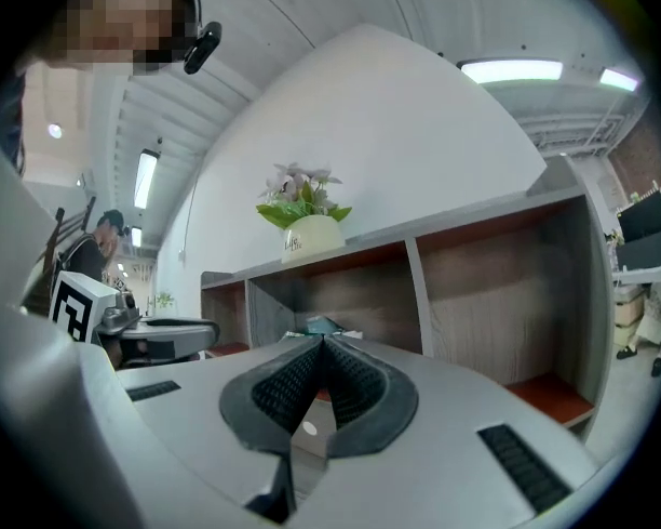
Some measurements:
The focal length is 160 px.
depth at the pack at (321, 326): 30.3 centimetres
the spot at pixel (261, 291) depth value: 34.3 centimetres
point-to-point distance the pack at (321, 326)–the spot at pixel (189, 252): 130.0 centimetres
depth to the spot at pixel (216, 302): 49.8 centimetres
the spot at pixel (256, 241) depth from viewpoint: 53.3 centimetres
